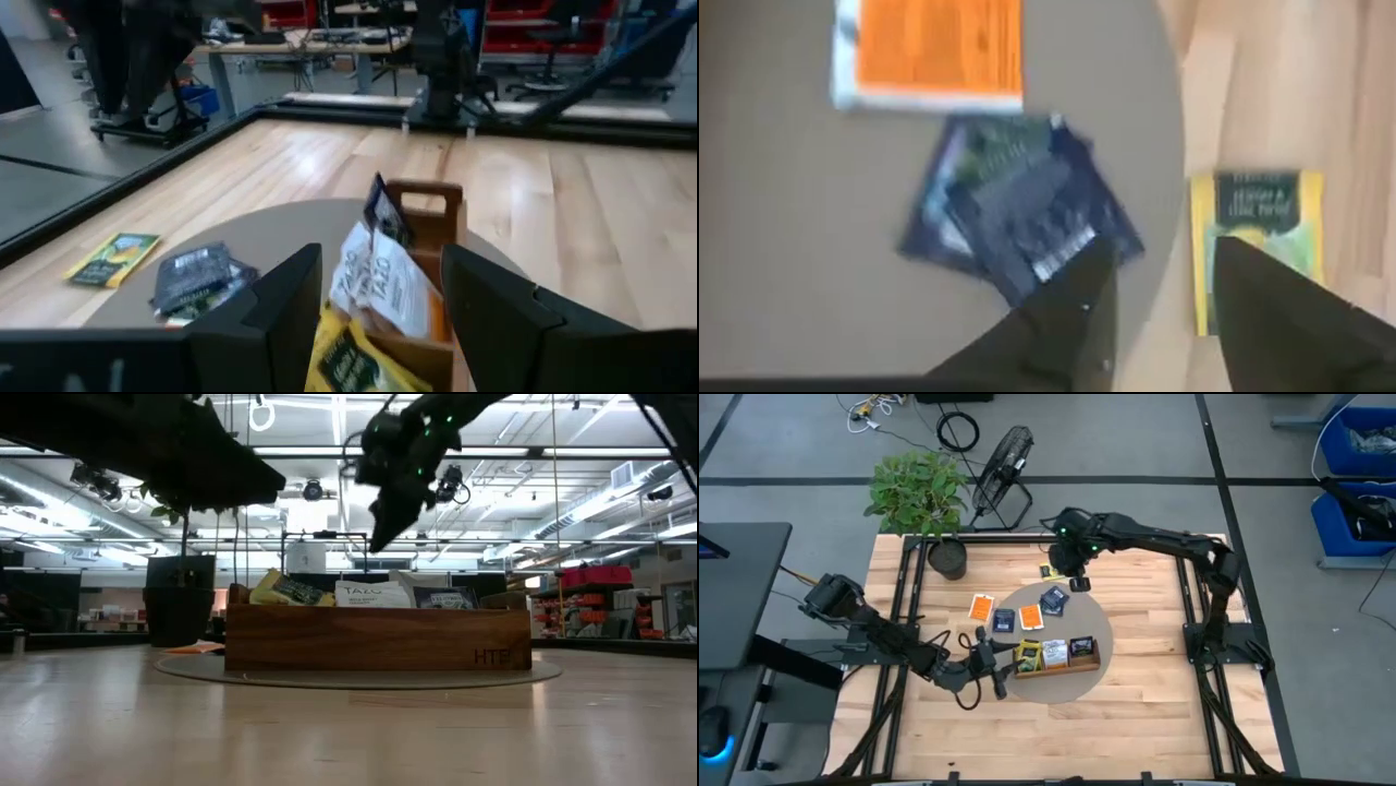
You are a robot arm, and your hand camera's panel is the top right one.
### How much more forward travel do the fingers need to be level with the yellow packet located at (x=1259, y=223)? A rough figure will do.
Approximately 6 inches.

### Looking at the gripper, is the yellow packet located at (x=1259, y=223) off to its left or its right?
Right.

